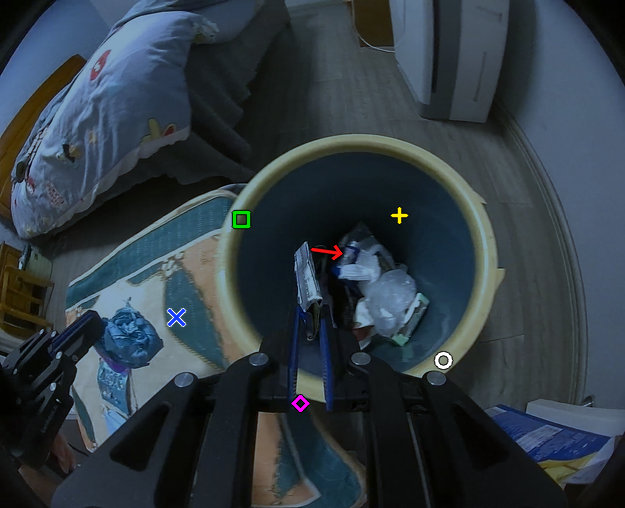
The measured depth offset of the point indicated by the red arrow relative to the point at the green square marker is 11.7 centimetres.
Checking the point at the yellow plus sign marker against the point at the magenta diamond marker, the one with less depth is the point at the magenta diamond marker.
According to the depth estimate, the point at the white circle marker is 14.5 centimetres from the camera.
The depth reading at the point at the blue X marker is 24.7 centimetres.
